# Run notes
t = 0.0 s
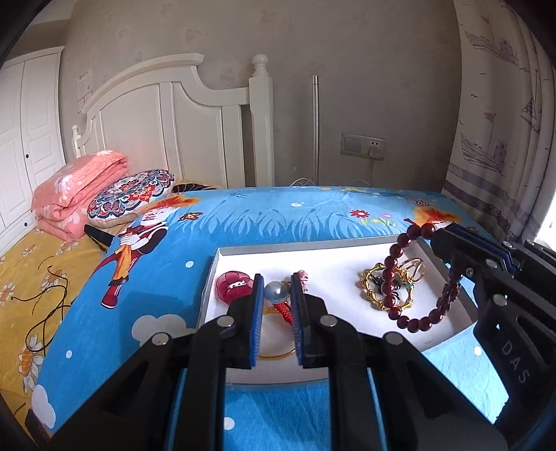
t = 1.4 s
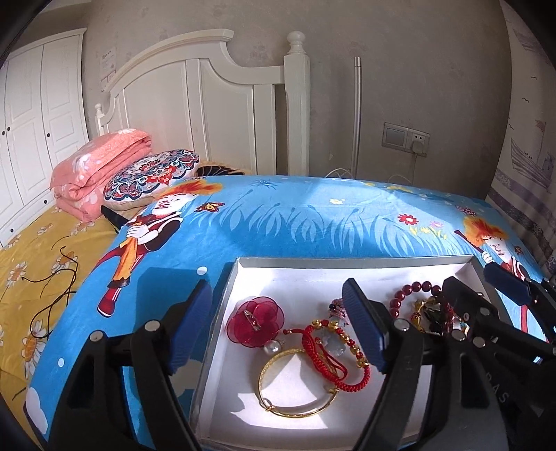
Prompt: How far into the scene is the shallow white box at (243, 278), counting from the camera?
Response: 20.3 cm.

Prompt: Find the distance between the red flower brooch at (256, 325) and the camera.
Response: 15.8 cm.

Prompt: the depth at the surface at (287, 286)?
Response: 20.0 cm.

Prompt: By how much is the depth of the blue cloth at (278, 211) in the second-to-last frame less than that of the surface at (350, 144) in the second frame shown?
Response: 27.9 cm.

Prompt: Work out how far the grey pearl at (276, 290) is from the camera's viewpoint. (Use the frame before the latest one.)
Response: 12.1 cm.

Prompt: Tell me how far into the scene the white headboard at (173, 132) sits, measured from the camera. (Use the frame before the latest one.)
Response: 81.3 cm.

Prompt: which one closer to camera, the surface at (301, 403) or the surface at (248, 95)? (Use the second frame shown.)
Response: The surface at (301, 403).

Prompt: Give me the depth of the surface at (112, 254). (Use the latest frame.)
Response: 25.4 cm.

